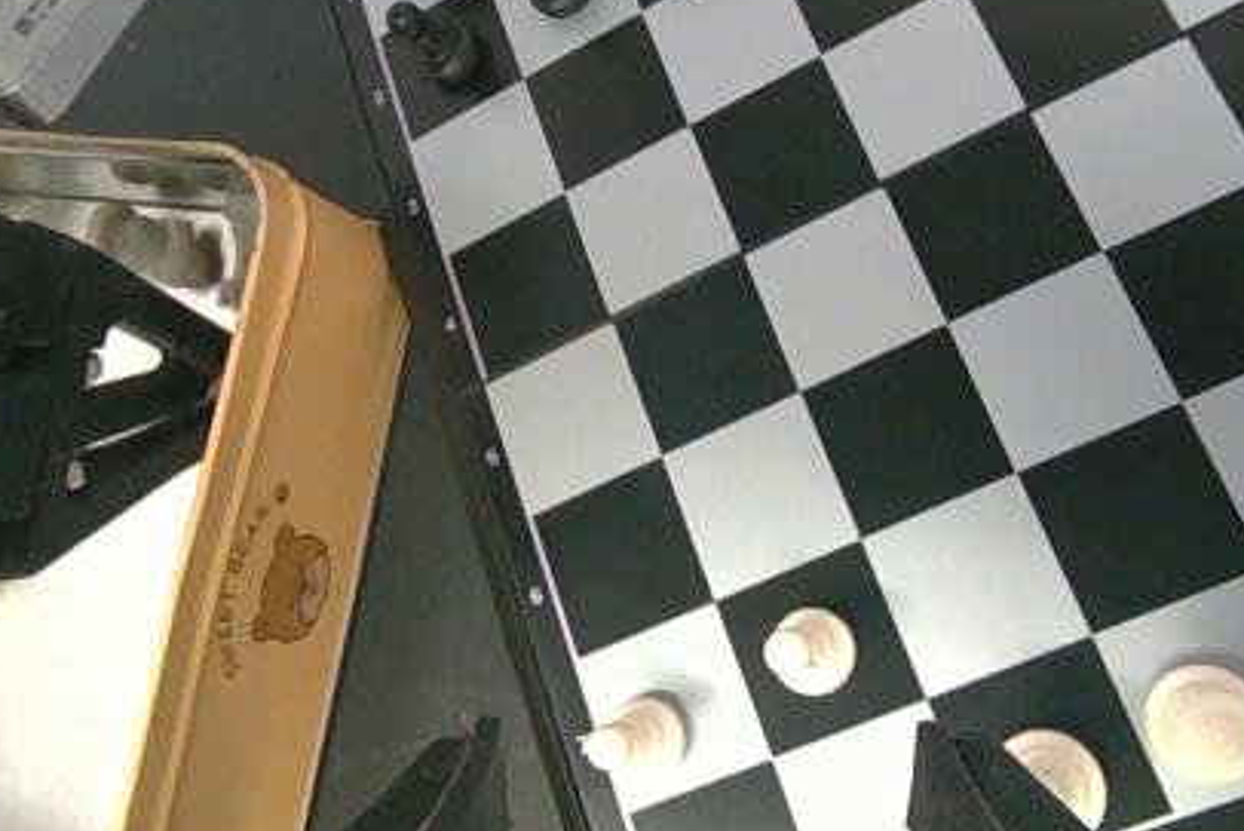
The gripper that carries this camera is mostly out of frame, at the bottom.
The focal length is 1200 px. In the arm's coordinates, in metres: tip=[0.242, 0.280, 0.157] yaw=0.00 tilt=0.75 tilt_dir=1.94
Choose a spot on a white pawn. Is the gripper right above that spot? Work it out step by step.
White pawn: at (813, 648)
Where the gripper would land: (940, 727)
Gap right in the picture ≈ -0.021 m
Gap up in the picture ≈ 0.014 m
Picture right, in the arm's axes = (cos(yaw), sin(yaw)) = (cos(0.00), sin(0.00)) = (1.000, 0.000)
Picture up, in the arm's axes = (-sin(yaw), cos(yaw)) = (0.000, 1.000)
Move = gap right × picture right + gap up × picture up = -0.021 × (1.000, 0.000) + 0.014 × (0.000, 1.000) = (-0.021, 0.014) m
New position = tip + move = (0.242, 0.280) + (-0.021, 0.014) = (0.221, 0.294) m
Distance to move = √((-0.021)² + 0.014²) = 0.025 m
Lined up (within 0.02 m)? 0.025 ≥ 0.02, so no
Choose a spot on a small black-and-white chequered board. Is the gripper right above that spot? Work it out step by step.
Small black-and-white chequered board: at (1092, 252)
Where the gripper would land: (940, 727)
Gap right in the picture ≈ 0.033 m
Gap up in the picture ≈ 0.086 m
Picture right, in the arm's axes = (cos(yaw), sin(yaw)) = (cos(0.00), sin(0.00)) = (1.000, 0.000)
Picture up, in the arm's axes = (-sin(yaw), cos(yaw)) = (0.000, 1.000)
Move = gap right × picture right + gap up × picture up = 0.033 × (1.000, 0.000) + 0.086 × (0.000, 1.000) = (0.033, 0.086) m
New position = tip + move = (0.242, 0.280) + (0.033, 0.086) = (0.275, 0.366) m
Distance to move = √(0.033² + 0.086²) = 0.092 m
Lined up (within 0.02 m)? 0.092 ≥ 0.02, so no
